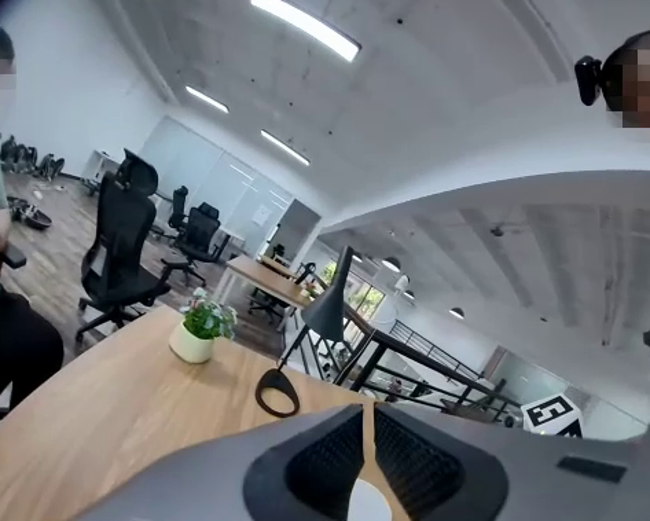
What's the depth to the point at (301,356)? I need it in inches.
86.8 inches
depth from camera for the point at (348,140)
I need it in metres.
4.057 metres
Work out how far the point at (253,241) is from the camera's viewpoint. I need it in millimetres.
5375 millimetres
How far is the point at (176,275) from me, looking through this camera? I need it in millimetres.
2770 millimetres
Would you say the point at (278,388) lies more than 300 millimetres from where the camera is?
Yes
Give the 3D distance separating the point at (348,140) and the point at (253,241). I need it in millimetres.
3234 millimetres
